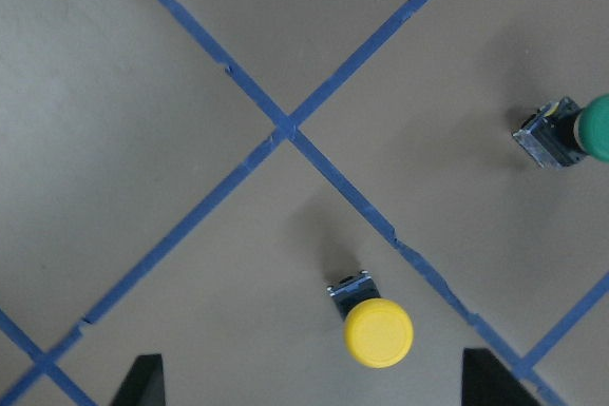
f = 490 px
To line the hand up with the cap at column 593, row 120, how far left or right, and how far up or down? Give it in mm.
Right: 168 mm and up: 82 mm
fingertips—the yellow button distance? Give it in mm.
Approx. 130 mm
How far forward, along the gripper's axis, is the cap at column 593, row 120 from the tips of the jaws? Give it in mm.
Approx. 126 mm
